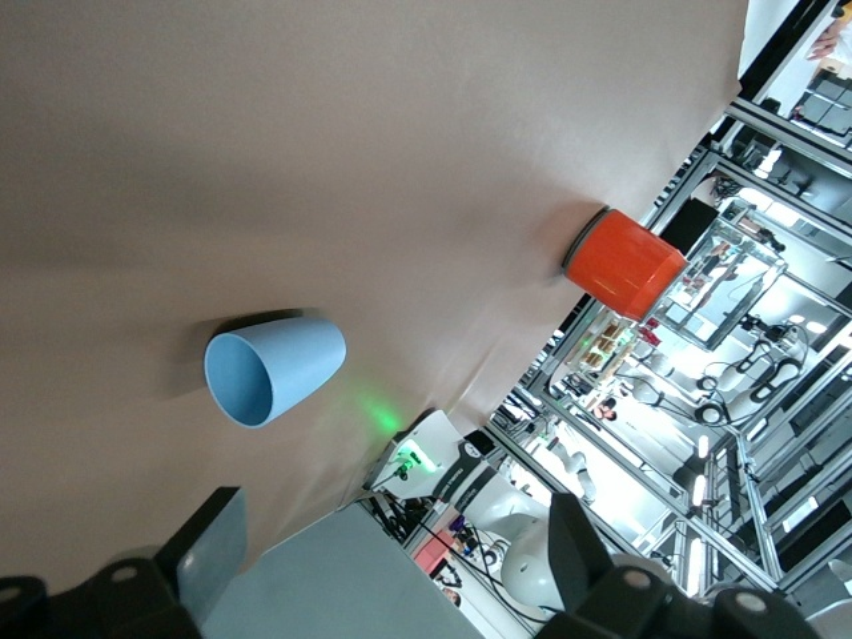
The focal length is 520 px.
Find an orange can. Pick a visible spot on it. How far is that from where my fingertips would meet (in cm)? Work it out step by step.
Where the fingertips would meet: pixel (397, 520), depth ≈ 16.4 cm
Orange can: pixel (619, 262), depth ≈ 105.8 cm
Ahead = object depth - fingertip depth = 105.8 - 16.4 = 89.4 cm
Right of the fingertips ≈ 40.0 cm
Down from the fingertips ≈ -19.0 cm
Total distance = sqrt(ahead^2 + right^2 + down^2) = sqrt(89.4^2 + 40.0^2 + (-19.0)^2) = 99.8 cm
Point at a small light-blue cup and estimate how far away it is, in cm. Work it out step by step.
Location: (258, 389)
Edges: (210, 388), (345, 352)
Size in pixels = sqrt((345 - 210)^2 + (388 - 352)^2) = 140 px
Actual size ≈ 13.0 cm
Distance from the camera = focal length * actual size / size in pixels = 520 * 13.0 / 140 = 48.3 cm
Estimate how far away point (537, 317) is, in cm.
131.5
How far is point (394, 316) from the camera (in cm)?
65.0
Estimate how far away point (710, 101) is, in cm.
121.7
